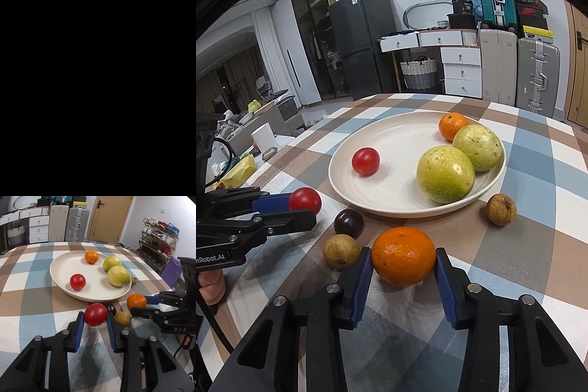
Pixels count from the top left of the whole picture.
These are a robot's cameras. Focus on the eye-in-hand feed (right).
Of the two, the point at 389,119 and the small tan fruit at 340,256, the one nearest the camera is the small tan fruit at 340,256.
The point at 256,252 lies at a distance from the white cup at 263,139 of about 56.5 cm.
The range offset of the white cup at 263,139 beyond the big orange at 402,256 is 43.7 cm.
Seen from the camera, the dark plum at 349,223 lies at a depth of 13.3 cm.
